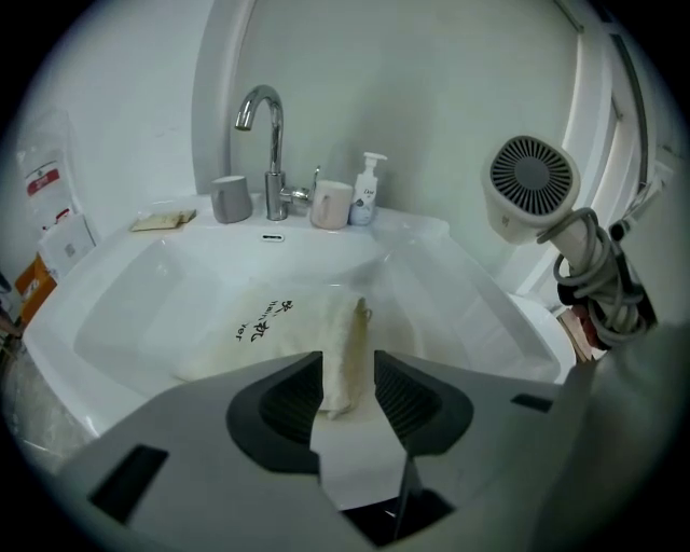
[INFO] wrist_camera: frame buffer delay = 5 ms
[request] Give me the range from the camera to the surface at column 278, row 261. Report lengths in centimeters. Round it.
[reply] 36 cm.
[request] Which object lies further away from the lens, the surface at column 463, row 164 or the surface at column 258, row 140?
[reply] The surface at column 463, row 164.
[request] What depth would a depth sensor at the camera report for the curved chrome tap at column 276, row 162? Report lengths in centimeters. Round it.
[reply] 28 cm.
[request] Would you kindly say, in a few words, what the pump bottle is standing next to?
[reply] A pale pinkish mug
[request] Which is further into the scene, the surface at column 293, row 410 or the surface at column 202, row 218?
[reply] The surface at column 202, row 218.
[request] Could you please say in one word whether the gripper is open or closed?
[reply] Open
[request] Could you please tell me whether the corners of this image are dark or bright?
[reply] The corners of the image are dark.
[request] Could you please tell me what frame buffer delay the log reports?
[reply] The log reports a frame buffer delay of 5 ms.
